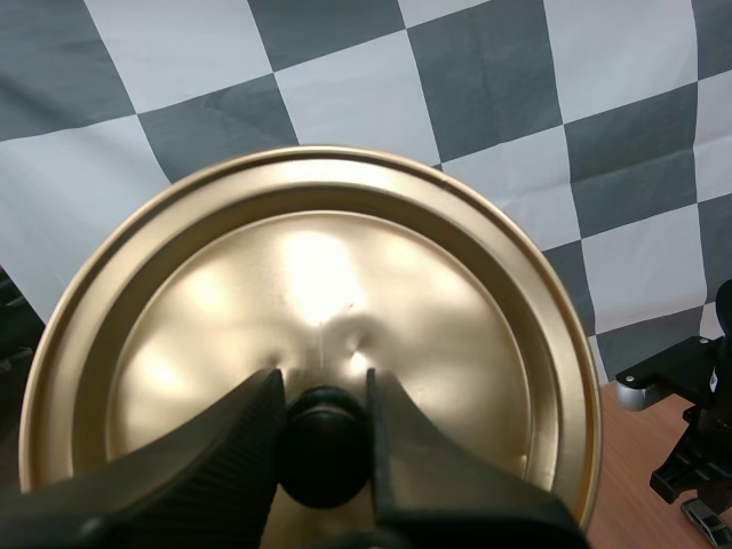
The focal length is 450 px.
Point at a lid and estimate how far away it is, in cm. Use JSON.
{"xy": [324, 263], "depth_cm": 15.4}
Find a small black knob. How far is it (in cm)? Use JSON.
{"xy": [321, 451], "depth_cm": 11.4}
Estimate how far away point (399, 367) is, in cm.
15.0
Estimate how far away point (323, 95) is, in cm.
50.9
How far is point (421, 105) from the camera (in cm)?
52.0
